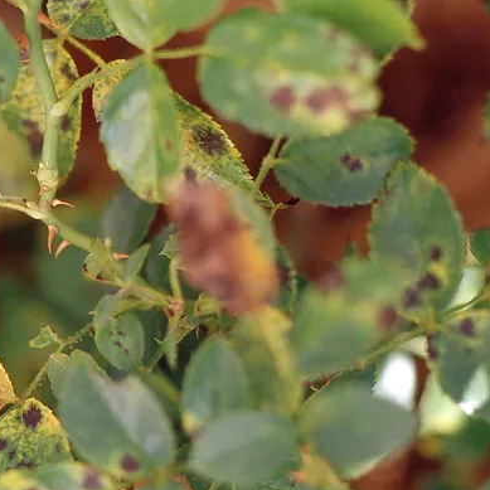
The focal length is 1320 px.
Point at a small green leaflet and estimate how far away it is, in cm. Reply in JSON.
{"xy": [286, 74], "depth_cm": 22.8}
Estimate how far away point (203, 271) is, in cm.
21.4
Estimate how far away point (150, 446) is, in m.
0.238
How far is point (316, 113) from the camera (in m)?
0.228
